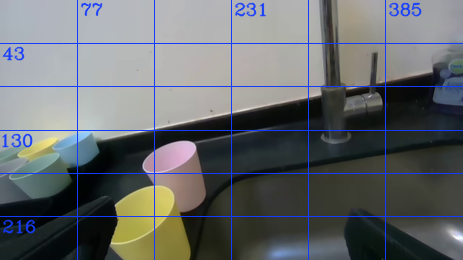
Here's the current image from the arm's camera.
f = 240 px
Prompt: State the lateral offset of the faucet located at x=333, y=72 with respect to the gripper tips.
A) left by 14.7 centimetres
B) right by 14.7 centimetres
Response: B)

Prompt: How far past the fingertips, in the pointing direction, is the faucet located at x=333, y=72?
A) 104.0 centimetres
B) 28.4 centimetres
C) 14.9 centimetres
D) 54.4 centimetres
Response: B)

